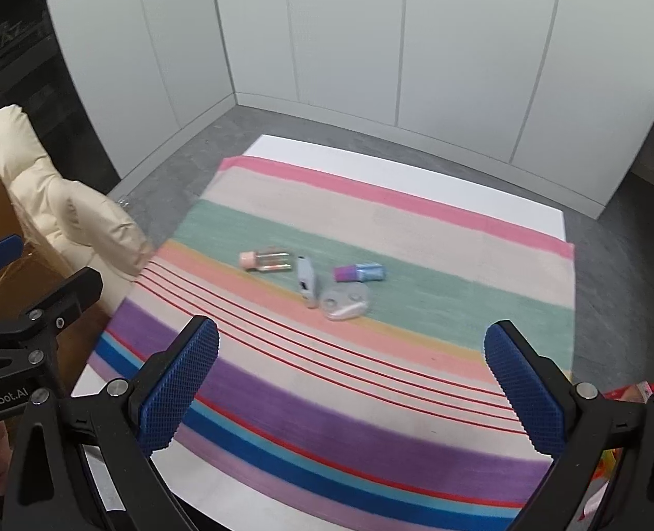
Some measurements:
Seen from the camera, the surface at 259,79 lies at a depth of 130.2 cm.
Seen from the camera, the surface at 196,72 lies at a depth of 118.4 cm.
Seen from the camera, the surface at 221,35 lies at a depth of 116.5 cm.
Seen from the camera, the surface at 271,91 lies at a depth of 132.8 cm.
